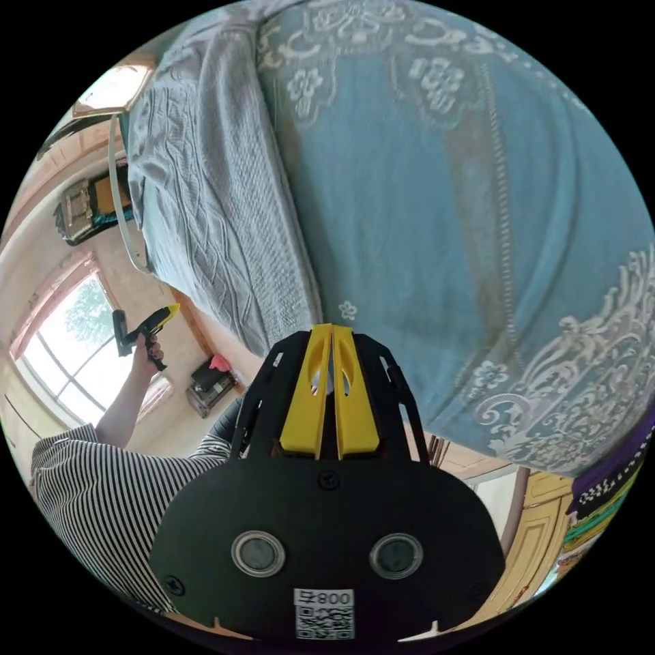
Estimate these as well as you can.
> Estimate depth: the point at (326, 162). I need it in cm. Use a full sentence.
The camera sees the point at (326, 162) at a depth of 13.3 centimetres.
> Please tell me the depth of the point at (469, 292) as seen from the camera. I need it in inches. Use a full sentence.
The range from the camera to the point at (469, 292) is 5.6 inches.
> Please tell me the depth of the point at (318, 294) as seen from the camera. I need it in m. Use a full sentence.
The z-distance from the camera to the point at (318, 294) is 0.234 metres.
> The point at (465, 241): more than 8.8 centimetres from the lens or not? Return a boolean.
true
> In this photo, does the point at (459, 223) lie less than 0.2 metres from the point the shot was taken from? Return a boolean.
true
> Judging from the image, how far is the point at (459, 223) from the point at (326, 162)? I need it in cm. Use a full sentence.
The point at (459, 223) and the point at (326, 162) sit about 12.5 centimetres from each other.
